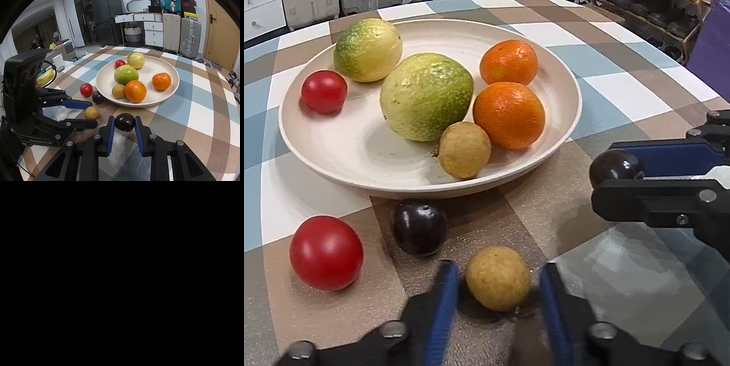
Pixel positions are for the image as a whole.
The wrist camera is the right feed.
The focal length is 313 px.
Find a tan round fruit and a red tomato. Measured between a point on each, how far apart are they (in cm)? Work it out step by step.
Tan round fruit: at (498, 285), depth ≈ 10.9 cm
Red tomato: at (326, 252), depth ≈ 10.3 cm
Difference across the image ≈ 6.6 cm
Depth difference = 10.9 - 10.3 = 0.6 cm
Total distance = √(difference across the image² + depth difference²) = √(6.6² + 0.6²) = 6.6 cm
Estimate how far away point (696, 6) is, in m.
1.022
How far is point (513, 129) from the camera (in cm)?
15.7
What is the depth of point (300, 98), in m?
0.174
